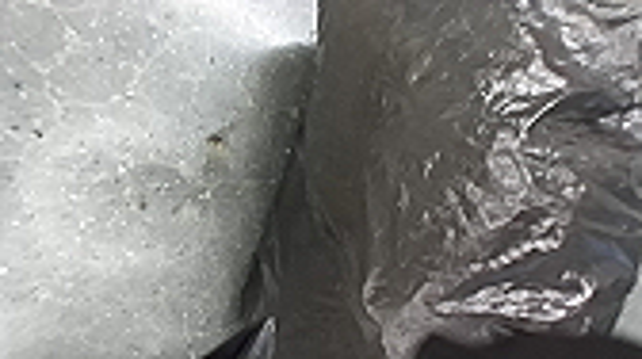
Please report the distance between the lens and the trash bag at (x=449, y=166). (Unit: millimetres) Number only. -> 160
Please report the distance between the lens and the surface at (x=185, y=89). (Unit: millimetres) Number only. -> 286
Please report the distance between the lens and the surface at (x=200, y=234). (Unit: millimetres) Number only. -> 298
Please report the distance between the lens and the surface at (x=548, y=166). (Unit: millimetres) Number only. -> 158
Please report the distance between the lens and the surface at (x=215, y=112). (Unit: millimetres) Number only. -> 297
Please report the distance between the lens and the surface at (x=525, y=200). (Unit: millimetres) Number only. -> 156
